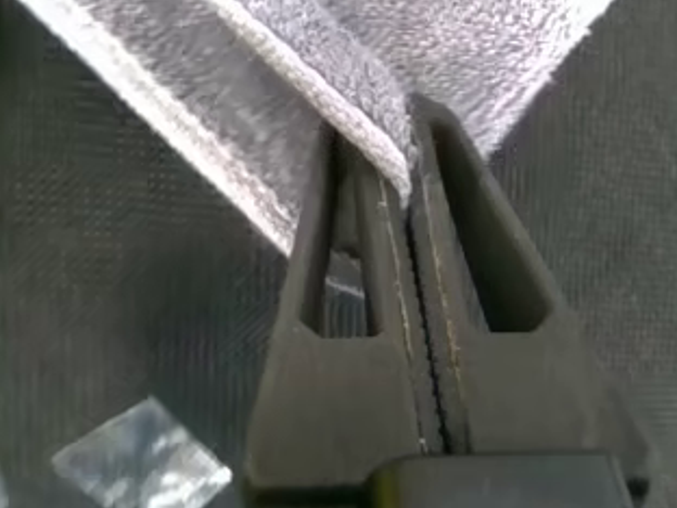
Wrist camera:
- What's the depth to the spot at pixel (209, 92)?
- About 11.2 cm.
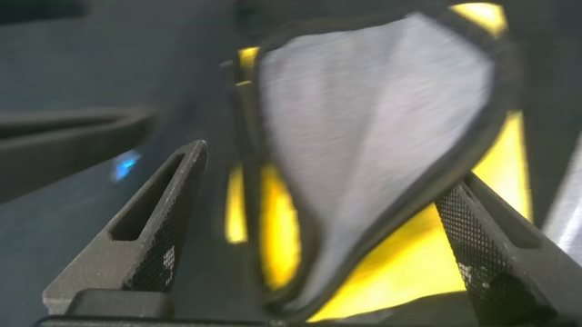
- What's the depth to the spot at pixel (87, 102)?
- About 24.9 cm.
